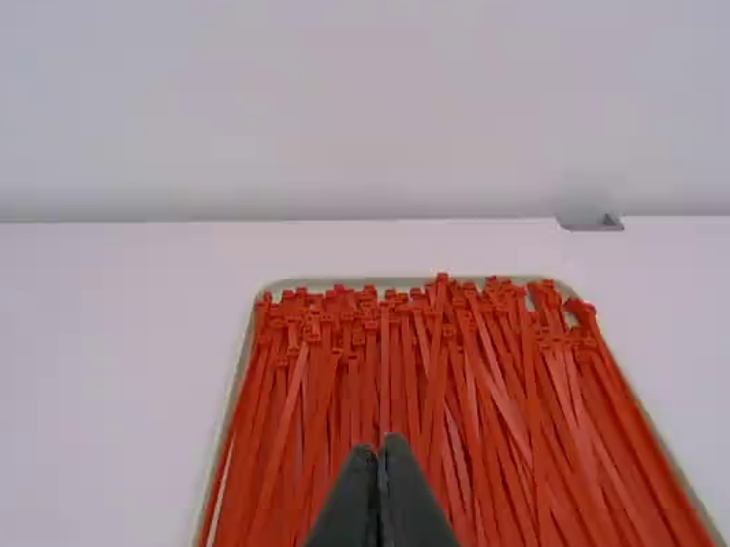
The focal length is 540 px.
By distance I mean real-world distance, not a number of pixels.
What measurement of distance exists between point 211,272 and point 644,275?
39.2 cm

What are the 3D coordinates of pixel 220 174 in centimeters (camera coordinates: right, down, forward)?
(-15.1, -10.4, 56.1)

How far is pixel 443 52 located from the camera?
0.504 meters

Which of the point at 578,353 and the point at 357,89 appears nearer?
the point at 578,353

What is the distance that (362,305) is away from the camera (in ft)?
1.381

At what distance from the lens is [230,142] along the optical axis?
21.43 inches

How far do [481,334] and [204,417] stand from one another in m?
0.194

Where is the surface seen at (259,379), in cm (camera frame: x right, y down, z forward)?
(-7.0, 7.0, 35.6)

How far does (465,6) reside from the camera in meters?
0.483

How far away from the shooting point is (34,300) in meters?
0.445

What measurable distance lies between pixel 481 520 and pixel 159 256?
373 millimetres

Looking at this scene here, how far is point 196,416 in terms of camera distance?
1.115 feet

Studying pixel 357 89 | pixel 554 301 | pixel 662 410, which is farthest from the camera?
pixel 357 89

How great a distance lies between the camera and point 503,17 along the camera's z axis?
48.8cm

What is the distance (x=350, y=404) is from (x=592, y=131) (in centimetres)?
40.1

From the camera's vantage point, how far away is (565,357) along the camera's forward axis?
36.0 cm

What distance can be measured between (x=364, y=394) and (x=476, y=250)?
0.229 metres

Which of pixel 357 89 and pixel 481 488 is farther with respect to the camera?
pixel 357 89

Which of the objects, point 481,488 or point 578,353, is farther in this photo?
point 578,353

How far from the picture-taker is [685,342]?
1.312 feet

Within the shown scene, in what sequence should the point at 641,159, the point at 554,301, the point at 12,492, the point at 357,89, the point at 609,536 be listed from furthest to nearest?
the point at 641,159
the point at 357,89
the point at 554,301
the point at 12,492
the point at 609,536

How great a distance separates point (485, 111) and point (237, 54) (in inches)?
9.75

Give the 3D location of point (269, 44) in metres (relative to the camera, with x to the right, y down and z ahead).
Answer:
(-0.088, -0.213, 0.495)
